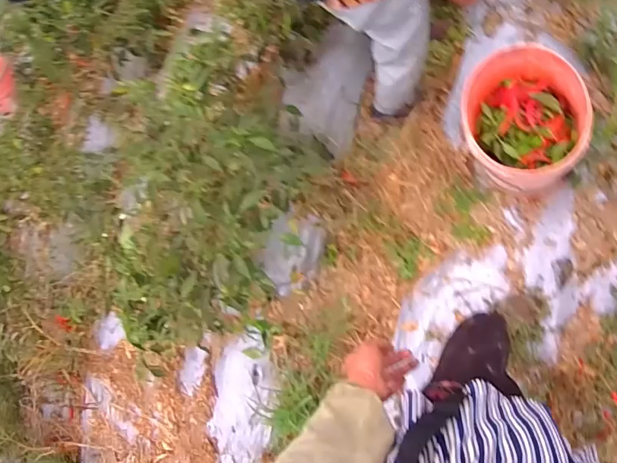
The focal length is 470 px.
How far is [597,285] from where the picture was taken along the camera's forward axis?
1102mm

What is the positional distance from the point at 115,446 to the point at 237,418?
2.118 ft

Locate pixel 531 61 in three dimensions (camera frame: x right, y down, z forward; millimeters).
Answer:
(504, -400, 941)

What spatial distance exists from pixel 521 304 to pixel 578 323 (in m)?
0.18

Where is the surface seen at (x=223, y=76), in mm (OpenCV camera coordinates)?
(-289, -490, 1435)

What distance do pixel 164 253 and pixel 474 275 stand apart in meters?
0.87

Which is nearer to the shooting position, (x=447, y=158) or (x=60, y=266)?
(x=447, y=158)

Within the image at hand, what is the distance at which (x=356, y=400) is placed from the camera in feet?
1.64

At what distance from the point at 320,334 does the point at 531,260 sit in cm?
66.8

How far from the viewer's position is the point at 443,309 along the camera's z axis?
1.28 metres

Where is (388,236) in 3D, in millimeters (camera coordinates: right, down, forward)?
(251, 16, 1447)

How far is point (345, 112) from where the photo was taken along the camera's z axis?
1561 mm

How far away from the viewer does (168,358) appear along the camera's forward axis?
1.61 meters

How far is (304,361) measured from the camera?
1.43m

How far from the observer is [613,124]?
41.17 inches

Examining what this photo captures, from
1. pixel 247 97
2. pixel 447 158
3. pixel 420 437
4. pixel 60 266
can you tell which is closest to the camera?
pixel 420 437

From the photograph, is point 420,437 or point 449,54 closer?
point 420,437

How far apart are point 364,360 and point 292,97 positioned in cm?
115.0

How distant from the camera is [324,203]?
150.6 centimetres

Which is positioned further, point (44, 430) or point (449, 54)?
point (44, 430)

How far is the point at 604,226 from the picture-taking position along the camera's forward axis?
1.11 m

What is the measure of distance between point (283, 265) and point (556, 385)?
90.6 cm

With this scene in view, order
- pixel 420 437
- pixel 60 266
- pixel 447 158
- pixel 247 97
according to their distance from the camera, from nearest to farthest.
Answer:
pixel 420 437 < pixel 447 158 < pixel 247 97 < pixel 60 266
